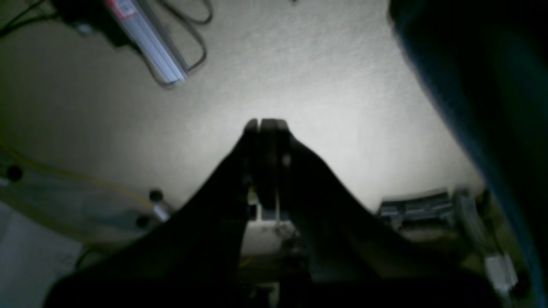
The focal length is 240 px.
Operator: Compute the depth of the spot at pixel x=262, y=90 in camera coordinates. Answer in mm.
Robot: 818
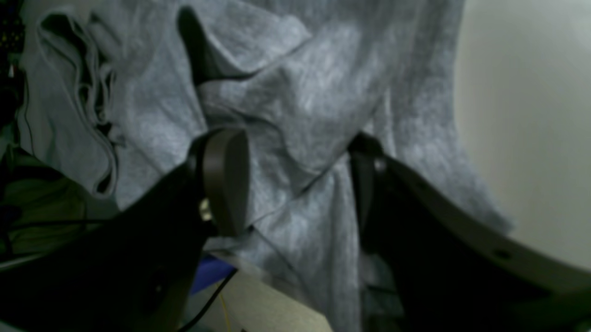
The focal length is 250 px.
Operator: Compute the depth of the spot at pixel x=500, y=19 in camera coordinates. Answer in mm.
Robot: 87
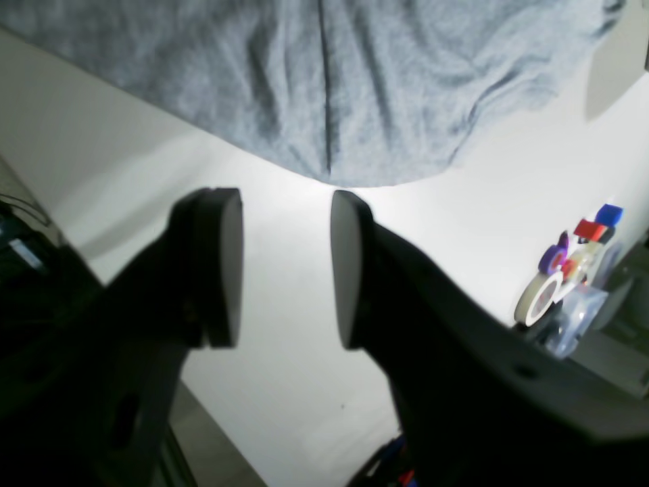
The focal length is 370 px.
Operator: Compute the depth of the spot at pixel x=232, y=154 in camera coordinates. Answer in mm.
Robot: 226
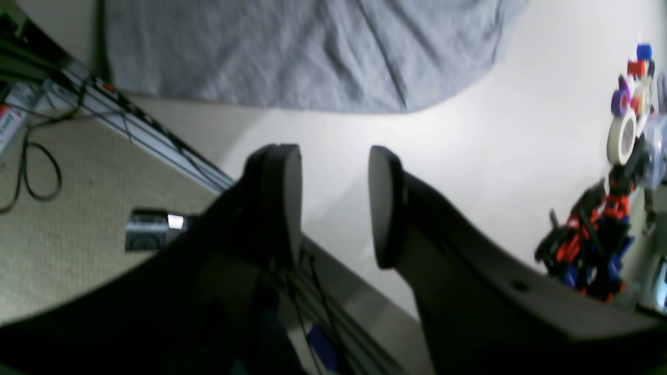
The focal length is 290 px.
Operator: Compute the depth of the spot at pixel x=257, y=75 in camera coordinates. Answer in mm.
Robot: 224
